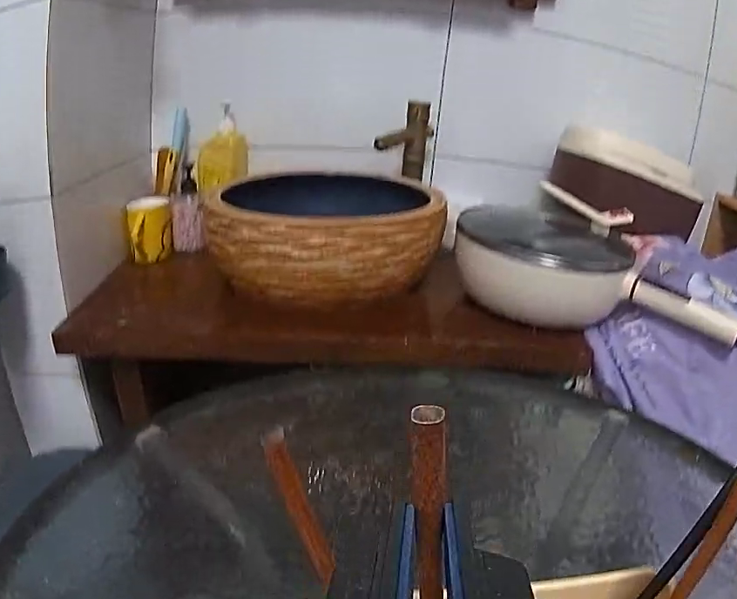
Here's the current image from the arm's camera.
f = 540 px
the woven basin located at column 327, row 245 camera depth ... 27.3 in
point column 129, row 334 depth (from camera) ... 27.7 in
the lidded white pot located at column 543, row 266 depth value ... 27.2 in
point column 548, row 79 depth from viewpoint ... 39.7 in
